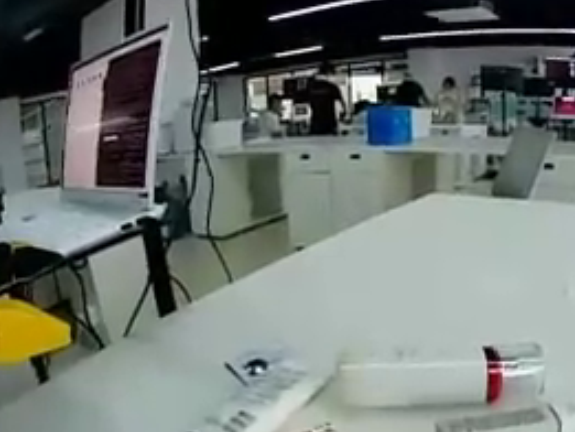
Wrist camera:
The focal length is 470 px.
Can you see whether the point at 144,353 or the point at 461,148 is farther from the camera?
the point at 461,148
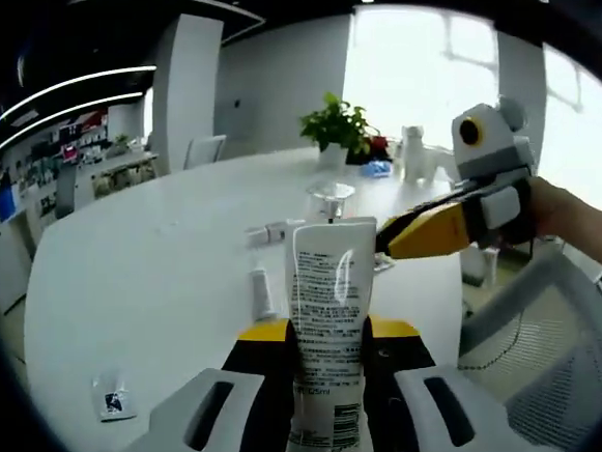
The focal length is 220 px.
Can you see whether the point at 218,94 or the point at 133,266 is farther from the camera?
the point at 218,94
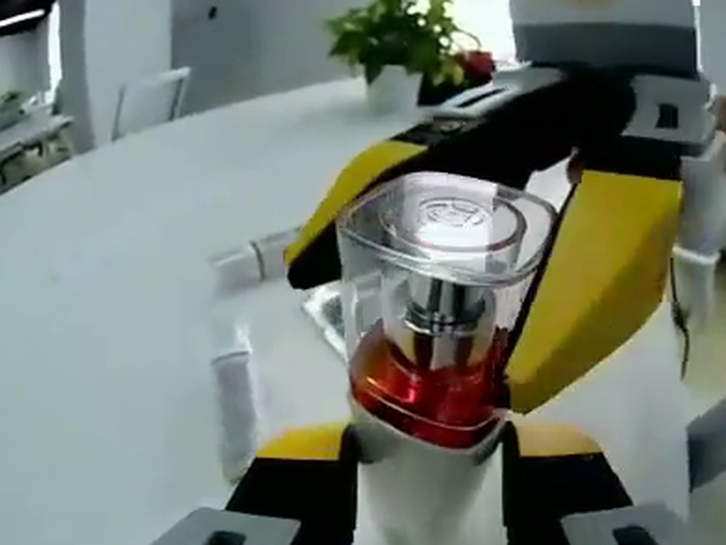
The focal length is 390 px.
Can you see whether the point at 249,169 or the point at 310,2 is farther from the camera?
the point at 310,2
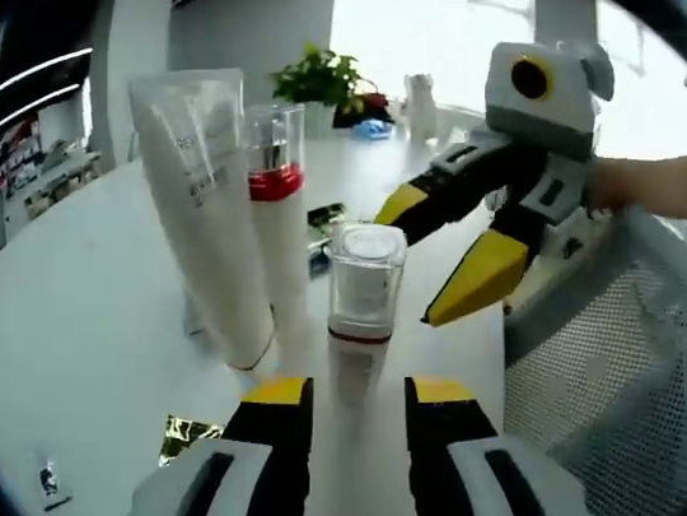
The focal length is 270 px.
Can you see whether the point at 206,86 or the point at 230,145 is farther from the camera?
the point at 230,145
